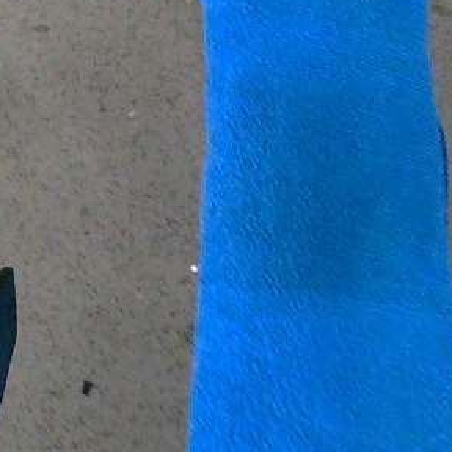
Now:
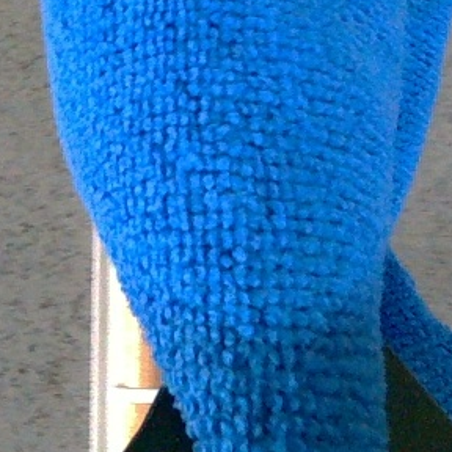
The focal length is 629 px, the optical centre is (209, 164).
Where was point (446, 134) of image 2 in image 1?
out of view
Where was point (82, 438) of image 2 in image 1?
hidden
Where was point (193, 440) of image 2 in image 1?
on the gripper
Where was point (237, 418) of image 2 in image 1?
on the gripper
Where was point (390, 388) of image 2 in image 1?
on the gripper
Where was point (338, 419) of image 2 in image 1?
on the gripper
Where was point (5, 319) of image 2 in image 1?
[153, 290]
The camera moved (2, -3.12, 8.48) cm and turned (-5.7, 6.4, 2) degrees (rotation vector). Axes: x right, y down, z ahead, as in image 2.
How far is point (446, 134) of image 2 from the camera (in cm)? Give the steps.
In image 1: out of view, so can't triangulate
Depth by eye ~ 31.1 cm
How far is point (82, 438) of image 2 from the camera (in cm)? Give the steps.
In image 1: hidden, so can't triangulate
Depth by eye ~ 26.9 cm
